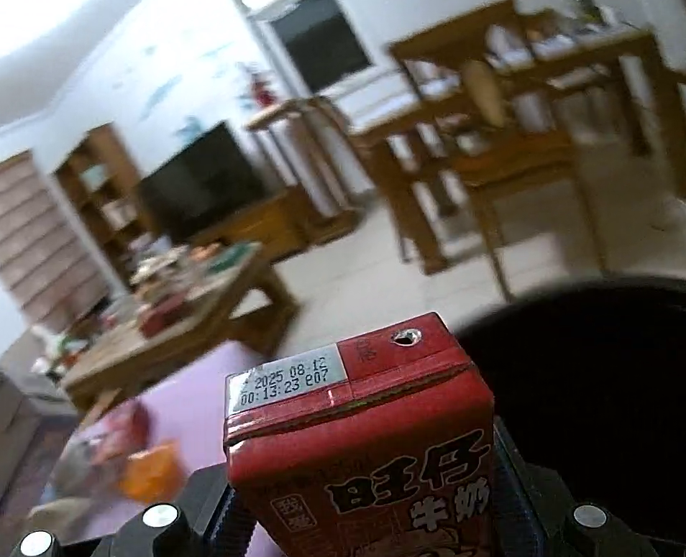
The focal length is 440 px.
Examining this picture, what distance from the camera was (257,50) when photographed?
329.8 centimetres

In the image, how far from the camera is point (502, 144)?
1.38 meters

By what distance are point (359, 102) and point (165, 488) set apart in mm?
3499

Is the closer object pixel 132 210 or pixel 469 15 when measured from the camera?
pixel 469 15

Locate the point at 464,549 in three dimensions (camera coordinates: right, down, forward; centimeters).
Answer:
(3.1, 7.1, 9.8)

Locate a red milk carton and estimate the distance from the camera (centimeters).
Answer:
(374,476), 8.1 centimeters

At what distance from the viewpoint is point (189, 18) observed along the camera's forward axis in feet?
10.61

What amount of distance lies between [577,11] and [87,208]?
441.3cm

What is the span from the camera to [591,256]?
153.7 cm

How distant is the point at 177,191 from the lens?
144.09 inches

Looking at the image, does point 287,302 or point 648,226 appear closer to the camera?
point 648,226

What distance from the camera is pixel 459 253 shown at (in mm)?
2110

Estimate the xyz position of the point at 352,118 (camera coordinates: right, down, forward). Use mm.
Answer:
(66, -1306, 3457)

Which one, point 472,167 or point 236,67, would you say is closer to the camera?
point 472,167

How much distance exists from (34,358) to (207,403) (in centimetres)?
356.4

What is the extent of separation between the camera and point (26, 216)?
3438 millimetres

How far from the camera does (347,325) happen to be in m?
2.04

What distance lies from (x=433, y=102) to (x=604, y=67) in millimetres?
1442
